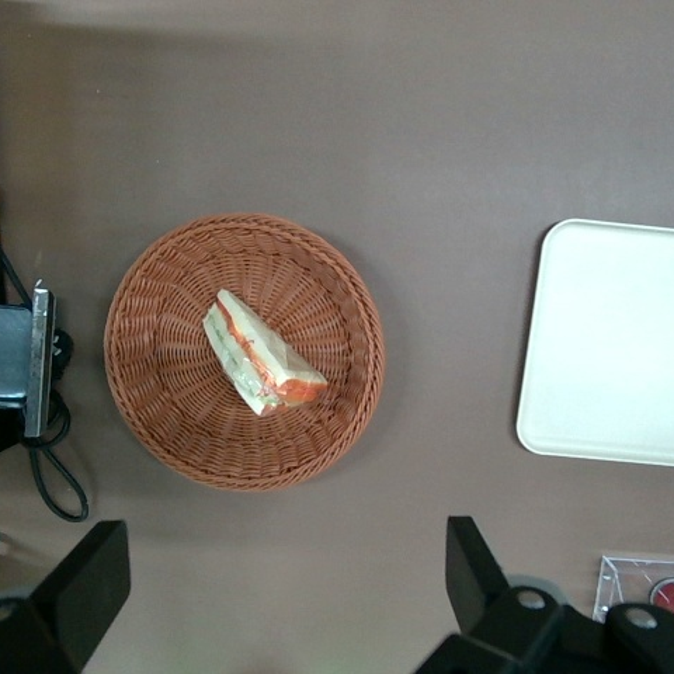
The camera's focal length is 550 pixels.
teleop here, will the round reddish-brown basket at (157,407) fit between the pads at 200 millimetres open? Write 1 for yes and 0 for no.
0
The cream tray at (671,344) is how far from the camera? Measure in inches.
I'd estimate 24.0 inches.
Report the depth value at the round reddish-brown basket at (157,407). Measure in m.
About 0.601 metres from the camera.
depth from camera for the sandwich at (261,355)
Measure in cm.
Maybe 51.2 centimetres.
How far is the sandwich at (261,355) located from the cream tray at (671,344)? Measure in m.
Close to 0.455 metres.
